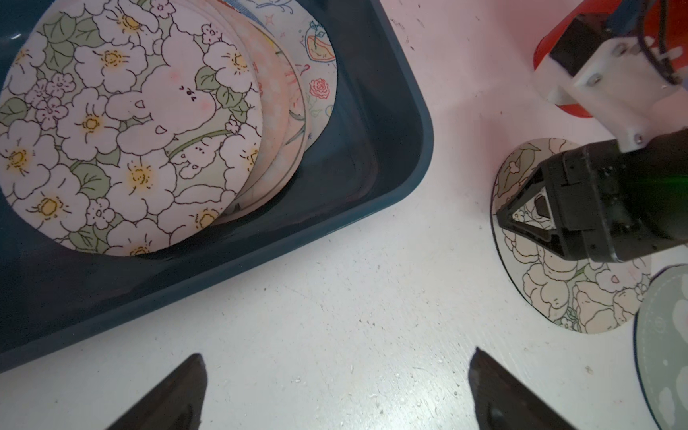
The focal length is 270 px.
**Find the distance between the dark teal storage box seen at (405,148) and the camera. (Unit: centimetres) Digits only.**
19.6

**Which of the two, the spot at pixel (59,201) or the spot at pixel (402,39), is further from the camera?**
spot at pixel (402,39)

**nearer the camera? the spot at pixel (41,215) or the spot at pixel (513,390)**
spot at pixel (513,390)

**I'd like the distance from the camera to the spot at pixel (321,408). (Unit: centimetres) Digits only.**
19.5

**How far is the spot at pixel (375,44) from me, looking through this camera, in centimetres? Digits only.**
20.1

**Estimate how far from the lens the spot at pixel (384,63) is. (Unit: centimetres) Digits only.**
19.8

